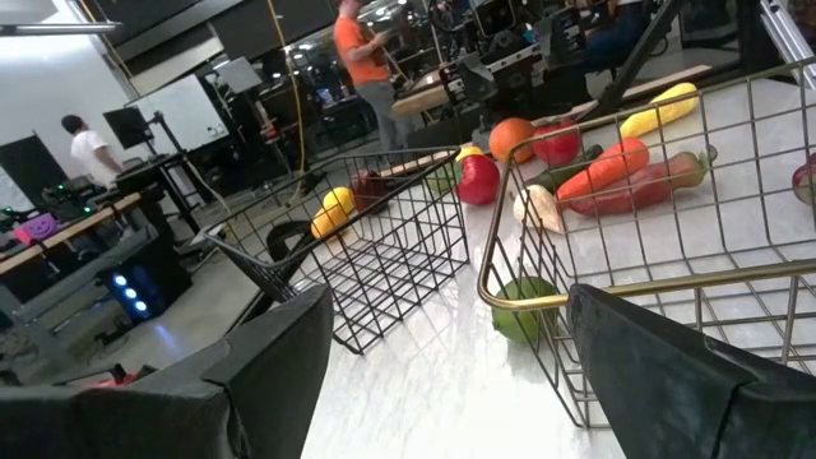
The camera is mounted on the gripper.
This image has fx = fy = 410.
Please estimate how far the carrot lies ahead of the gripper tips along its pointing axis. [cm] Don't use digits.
Thirty-seven centimetres.

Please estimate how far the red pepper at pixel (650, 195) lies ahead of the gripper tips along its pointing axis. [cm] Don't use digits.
Thirty centimetres.

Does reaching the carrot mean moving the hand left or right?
Right.

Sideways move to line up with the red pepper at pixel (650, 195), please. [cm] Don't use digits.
Twenty-three centimetres right.

